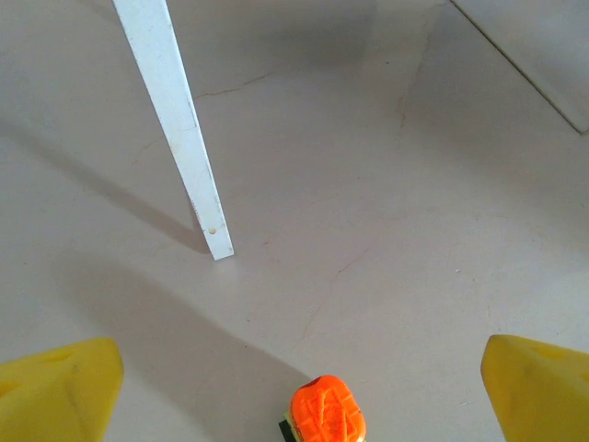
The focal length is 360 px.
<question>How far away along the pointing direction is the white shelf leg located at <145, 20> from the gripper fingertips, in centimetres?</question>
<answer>About 3.0 centimetres.</answer>
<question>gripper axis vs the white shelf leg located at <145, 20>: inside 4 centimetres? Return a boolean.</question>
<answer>False</answer>
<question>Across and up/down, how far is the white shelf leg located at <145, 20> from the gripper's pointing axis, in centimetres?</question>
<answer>3.8 centimetres left; 7.8 centimetres up.</answer>
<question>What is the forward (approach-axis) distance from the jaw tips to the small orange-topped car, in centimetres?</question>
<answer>About 2.3 centimetres.</answer>
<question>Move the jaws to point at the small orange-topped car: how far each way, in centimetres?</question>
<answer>1.0 centimetres right; 5.5 centimetres down.</answer>
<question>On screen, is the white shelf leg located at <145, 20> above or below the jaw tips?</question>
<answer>Above.</answer>
